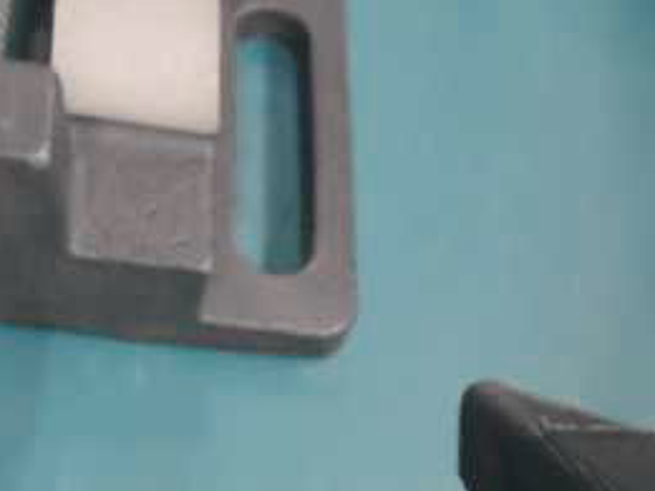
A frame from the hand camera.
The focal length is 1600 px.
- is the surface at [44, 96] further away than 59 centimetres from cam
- nope
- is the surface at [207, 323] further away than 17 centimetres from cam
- yep
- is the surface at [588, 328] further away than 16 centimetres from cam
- yep
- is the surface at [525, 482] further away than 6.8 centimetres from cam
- yep
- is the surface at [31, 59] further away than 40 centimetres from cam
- nope
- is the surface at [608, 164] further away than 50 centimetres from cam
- nope
